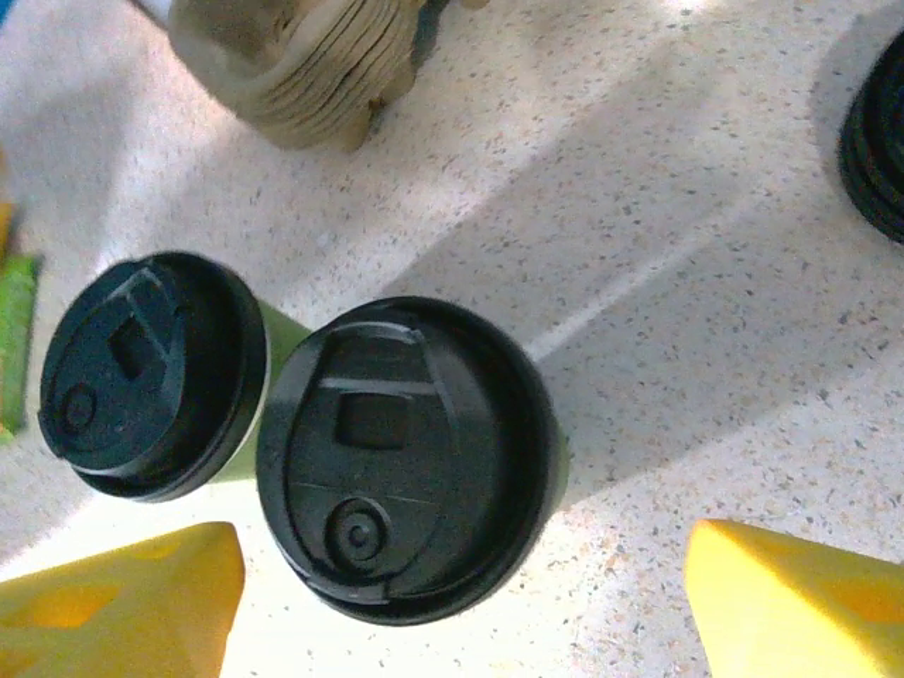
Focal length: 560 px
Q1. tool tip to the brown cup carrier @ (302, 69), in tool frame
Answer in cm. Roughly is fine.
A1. Left: 7 cm; up: 7 cm; forward: 20 cm

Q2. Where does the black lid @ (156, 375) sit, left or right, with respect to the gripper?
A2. Left

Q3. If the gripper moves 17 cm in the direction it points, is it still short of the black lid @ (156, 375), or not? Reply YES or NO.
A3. NO

